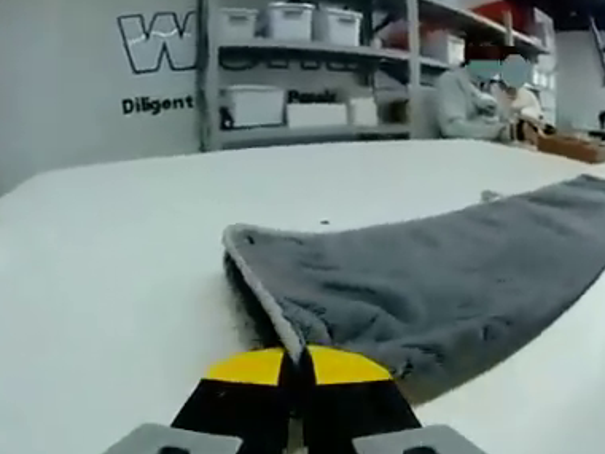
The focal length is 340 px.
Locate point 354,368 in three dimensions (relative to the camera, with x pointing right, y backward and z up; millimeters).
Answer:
(15, -92, -42)

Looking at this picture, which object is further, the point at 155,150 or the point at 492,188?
the point at 155,150

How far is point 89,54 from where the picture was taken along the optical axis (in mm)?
1809

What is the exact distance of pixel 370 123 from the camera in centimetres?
252.1

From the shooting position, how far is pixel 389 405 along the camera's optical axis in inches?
3.00

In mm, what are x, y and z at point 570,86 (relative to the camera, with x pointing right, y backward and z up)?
(4682, -4066, 2267)

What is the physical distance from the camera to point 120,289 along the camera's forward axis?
20.9 centimetres

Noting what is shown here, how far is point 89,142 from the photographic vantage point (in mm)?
2029

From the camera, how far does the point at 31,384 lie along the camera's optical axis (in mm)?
113

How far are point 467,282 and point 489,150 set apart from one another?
2.851ft

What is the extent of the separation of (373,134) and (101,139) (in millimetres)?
2227

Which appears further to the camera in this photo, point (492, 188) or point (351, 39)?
point (351, 39)

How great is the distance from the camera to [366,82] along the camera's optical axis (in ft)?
9.387

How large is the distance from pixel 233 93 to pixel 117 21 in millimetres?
1086

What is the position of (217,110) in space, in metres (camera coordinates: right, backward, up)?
(-0.497, -1.842, 0.673)

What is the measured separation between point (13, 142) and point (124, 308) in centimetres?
251.1

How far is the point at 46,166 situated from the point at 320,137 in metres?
2.147

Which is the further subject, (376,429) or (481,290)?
(481,290)

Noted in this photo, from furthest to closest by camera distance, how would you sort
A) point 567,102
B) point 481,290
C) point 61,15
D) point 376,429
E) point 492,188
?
point 567,102
point 61,15
point 492,188
point 481,290
point 376,429

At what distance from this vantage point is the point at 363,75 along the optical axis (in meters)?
2.828

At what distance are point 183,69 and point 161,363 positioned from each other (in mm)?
2496

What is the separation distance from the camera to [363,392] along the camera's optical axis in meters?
0.081

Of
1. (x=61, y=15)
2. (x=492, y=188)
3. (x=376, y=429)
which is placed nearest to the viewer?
(x=376, y=429)
